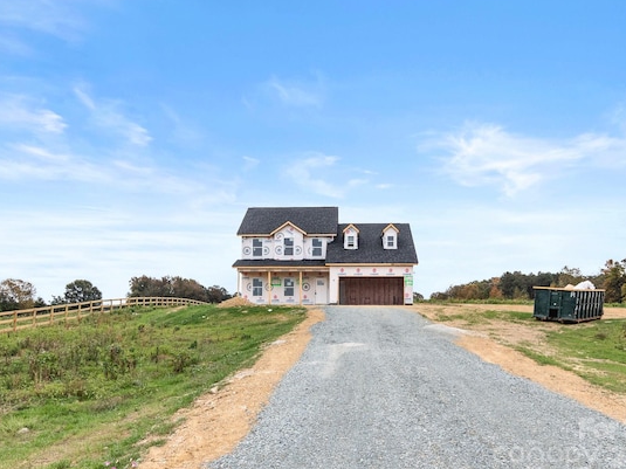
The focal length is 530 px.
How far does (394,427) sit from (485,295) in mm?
72208

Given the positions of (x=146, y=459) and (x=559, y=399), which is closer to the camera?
(x=146, y=459)

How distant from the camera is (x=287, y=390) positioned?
1162 centimetres

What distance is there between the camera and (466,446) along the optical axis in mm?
7956

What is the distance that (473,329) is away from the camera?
23.6 m

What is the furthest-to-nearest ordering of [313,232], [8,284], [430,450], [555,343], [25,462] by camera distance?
1. [8,284]
2. [313,232]
3. [555,343]
4. [25,462]
5. [430,450]

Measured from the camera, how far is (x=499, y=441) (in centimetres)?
822

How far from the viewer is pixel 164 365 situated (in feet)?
58.6

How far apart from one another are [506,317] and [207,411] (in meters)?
23.0

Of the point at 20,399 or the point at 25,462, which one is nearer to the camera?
the point at 25,462

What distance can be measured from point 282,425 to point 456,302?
3617 centimetres

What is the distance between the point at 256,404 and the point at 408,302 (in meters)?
28.1

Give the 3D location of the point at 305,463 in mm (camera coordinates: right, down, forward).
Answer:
(-97, 3238, 7454)

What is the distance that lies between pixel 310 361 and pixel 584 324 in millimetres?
18968

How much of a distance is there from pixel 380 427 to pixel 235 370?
22.2 feet

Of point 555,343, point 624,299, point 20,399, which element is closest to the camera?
point 20,399

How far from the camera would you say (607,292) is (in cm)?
6268

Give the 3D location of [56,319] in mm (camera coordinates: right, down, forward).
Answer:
(-16332, 5460, 34117)

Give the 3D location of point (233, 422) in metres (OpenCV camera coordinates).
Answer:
(-1.44, 3.42, 9.63)

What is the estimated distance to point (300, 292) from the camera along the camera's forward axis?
129 ft

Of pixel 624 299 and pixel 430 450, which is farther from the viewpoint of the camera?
pixel 624 299

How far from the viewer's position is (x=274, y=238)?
40517mm

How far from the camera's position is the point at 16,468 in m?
8.92
